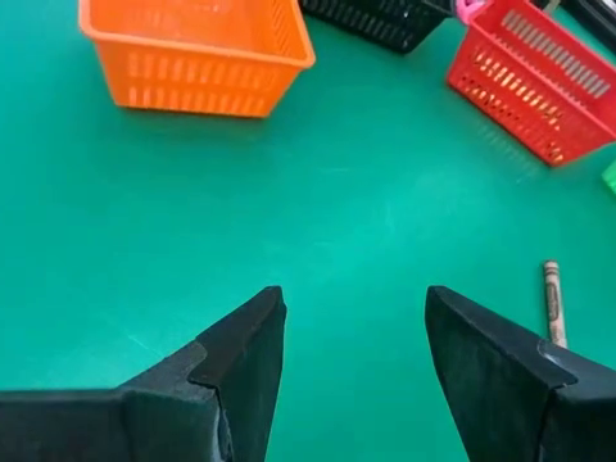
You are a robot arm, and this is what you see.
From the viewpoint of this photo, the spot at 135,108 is 0.248 metres away.
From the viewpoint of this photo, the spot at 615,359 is 0.283 metres away.
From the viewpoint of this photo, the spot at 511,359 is 0.066 metres away.
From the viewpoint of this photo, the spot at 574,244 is 0.330 metres away.
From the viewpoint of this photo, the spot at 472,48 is 0.332 metres away.
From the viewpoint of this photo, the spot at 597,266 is 0.327 metres away.
